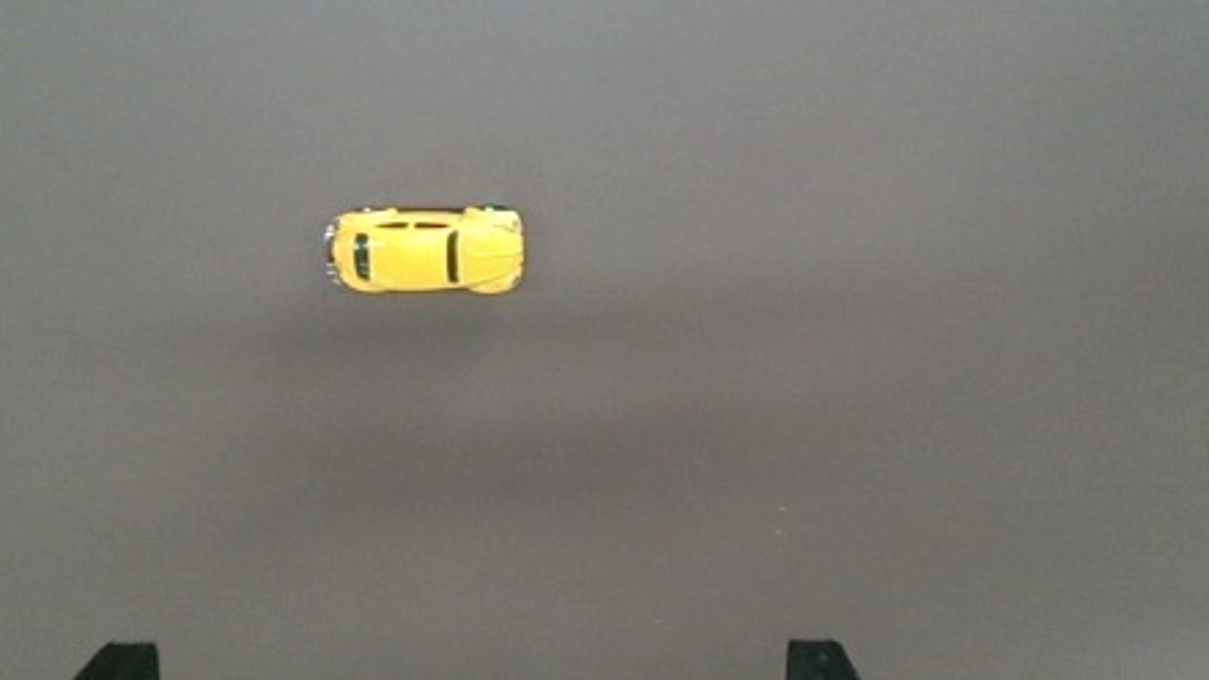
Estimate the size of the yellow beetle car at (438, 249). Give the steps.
Physical size ≈ 10.8 cm
Edge pixels: (327, 249), (522, 249)
Size in pixels = 522 − 327 = 195 px
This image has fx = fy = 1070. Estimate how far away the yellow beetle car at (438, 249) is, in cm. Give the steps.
Depth = focal length × physical size / size in pixels = 1070 × 10.8 / 195 = 59.3 cm
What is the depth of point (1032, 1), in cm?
58.6
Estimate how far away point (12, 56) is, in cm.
58.7
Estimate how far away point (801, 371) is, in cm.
62.9
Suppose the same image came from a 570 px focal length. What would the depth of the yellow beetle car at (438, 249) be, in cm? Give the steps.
Depth = focal length × physical size / size in pixels = 570 × 10.8 / 195 = 31.6 cm
